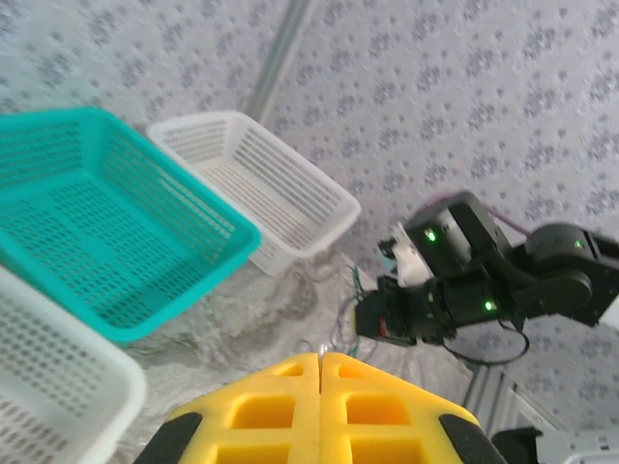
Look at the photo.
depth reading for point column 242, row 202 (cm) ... 75.2
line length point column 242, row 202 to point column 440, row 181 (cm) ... 38.4
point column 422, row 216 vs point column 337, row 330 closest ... point column 422, row 216
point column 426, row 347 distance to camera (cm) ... 70.3
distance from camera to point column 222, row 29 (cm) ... 67.4
